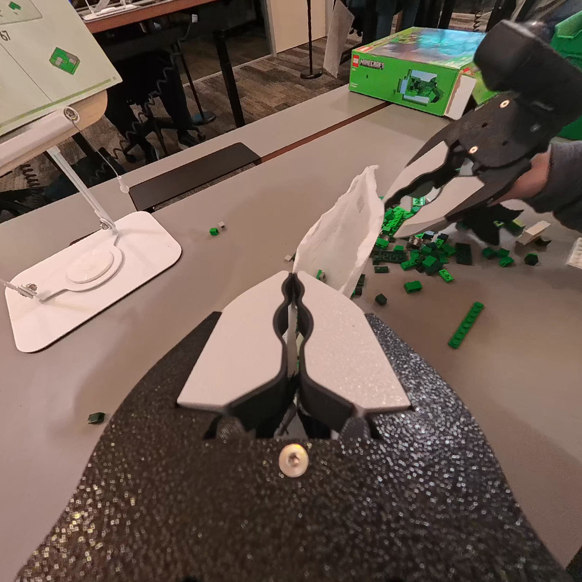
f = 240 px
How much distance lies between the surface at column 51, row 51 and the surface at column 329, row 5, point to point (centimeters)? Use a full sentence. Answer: The vector from the surface at column 51, row 51 to the surface at column 329, row 5 has a length of 484.8 cm.
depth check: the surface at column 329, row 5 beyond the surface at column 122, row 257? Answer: Yes.
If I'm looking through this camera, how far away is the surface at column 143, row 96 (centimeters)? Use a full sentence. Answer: From the lens, the surface at column 143, row 96 is about 127.5 cm away.
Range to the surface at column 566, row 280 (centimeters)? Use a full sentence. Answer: From the lens, the surface at column 566, row 280 is about 27.1 cm away.
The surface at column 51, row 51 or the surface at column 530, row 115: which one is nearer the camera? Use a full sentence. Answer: Comparing how far the surface at column 51, row 51 and the surface at column 530, row 115 are from the camera, the nearer is the surface at column 530, row 115.
